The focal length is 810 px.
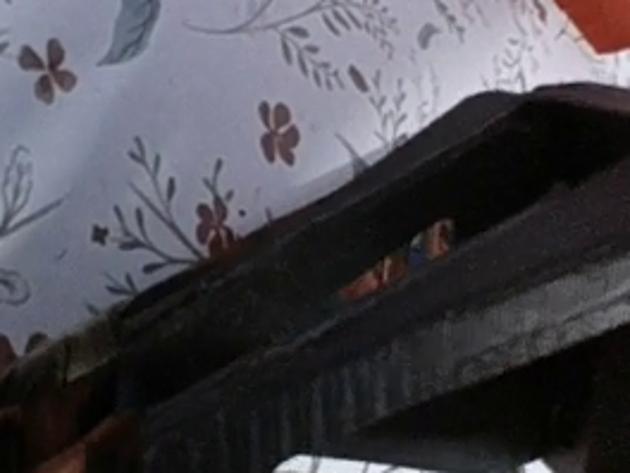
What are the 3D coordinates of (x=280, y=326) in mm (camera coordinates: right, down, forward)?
(-5, 13, 122)

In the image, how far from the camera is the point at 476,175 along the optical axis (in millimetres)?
128

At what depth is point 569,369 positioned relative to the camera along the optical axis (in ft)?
0.382

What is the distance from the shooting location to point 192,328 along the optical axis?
0.383 ft

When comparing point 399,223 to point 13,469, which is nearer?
point 13,469

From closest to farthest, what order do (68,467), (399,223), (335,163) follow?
(68,467)
(399,223)
(335,163)

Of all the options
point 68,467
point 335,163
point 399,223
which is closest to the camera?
point 68,467

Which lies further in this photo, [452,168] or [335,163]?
[335,163]

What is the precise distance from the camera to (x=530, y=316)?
3.30 inches

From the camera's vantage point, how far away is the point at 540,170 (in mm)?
133

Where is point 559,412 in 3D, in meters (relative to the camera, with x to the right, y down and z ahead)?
(0.038, 0.026, 0.120)

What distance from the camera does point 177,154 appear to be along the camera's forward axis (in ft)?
0.541

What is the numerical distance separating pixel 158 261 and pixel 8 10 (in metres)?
0.055

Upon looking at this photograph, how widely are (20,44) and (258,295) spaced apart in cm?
6.3

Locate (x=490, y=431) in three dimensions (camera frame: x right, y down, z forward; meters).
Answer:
(0.027, 0.029, 0.121)

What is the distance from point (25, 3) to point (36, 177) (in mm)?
33

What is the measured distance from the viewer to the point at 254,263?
0.389 feet

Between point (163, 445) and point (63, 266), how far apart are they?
0.056m

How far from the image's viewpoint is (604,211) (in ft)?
0.291

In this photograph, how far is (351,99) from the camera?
0.749ft
